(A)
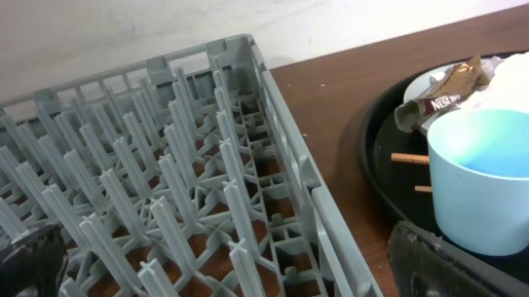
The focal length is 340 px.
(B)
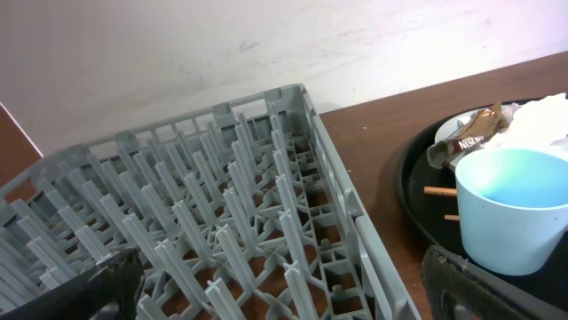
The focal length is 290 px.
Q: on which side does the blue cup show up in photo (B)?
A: Right
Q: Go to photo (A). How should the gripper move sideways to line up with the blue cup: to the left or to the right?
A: Right
